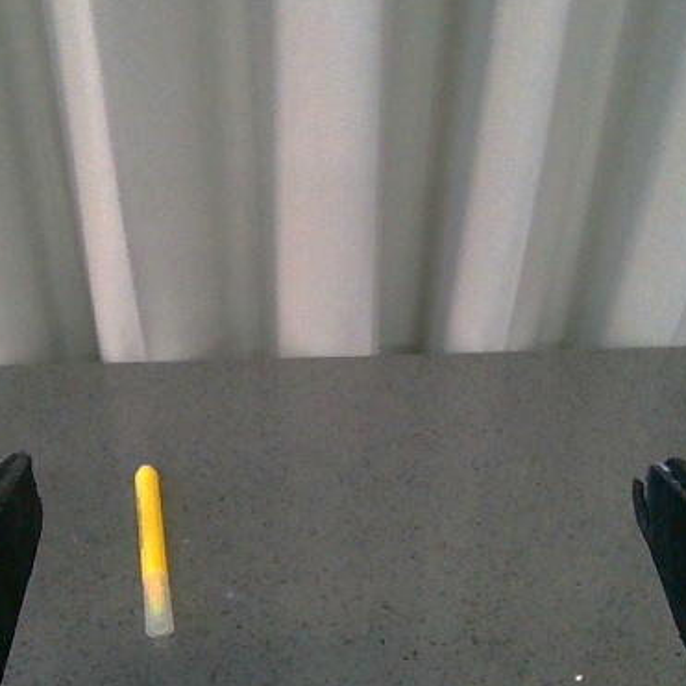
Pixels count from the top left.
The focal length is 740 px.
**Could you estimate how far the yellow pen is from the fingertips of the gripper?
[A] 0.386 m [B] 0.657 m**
A

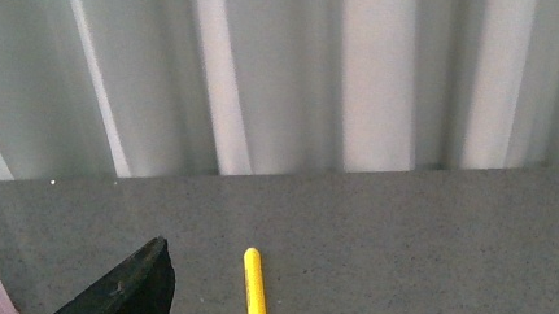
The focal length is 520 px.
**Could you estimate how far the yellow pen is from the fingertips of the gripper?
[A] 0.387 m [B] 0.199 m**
A

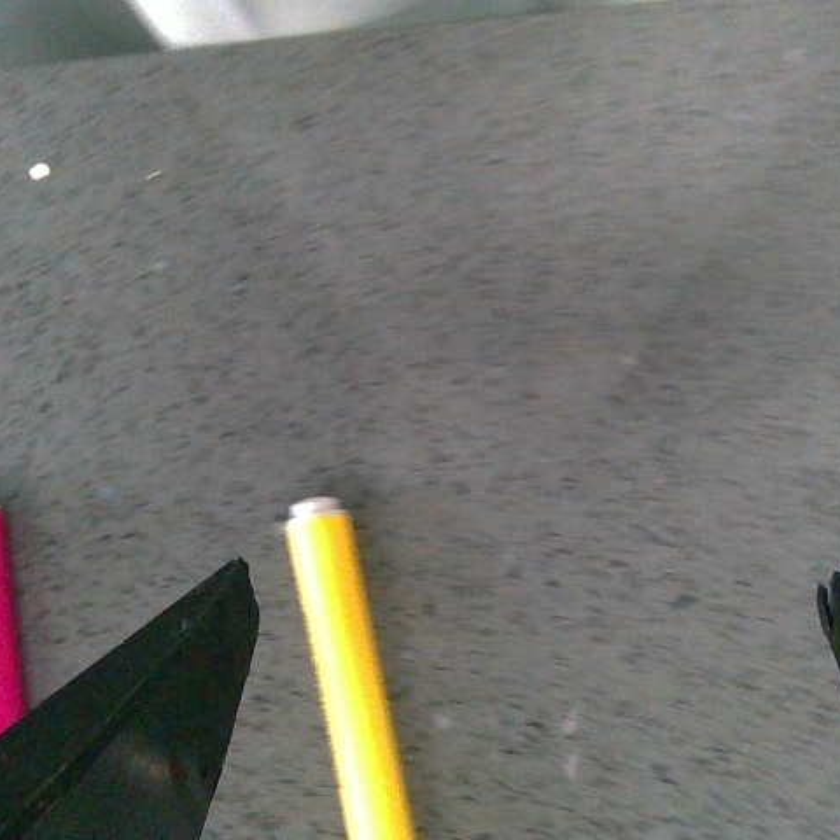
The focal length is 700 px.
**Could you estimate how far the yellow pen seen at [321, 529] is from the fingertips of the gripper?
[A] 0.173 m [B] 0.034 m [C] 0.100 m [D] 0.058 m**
C

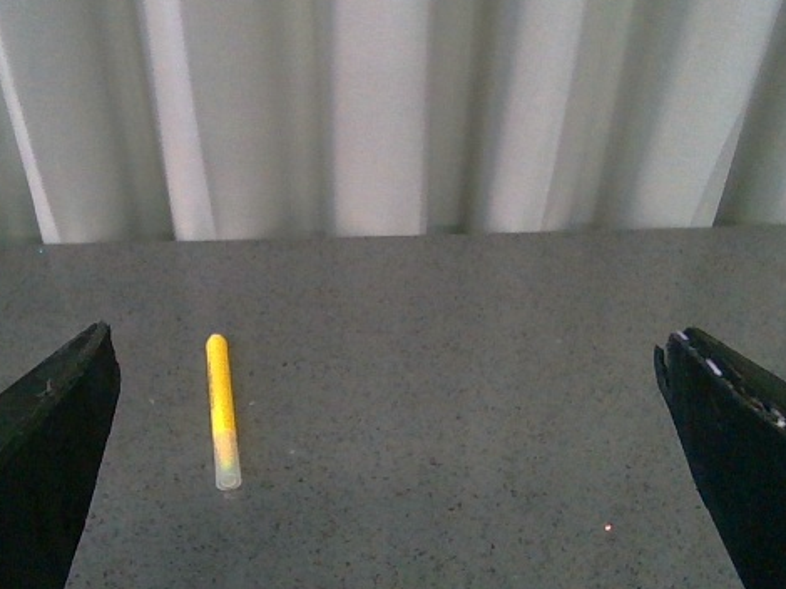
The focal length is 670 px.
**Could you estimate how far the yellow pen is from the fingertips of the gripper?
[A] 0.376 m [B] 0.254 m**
A

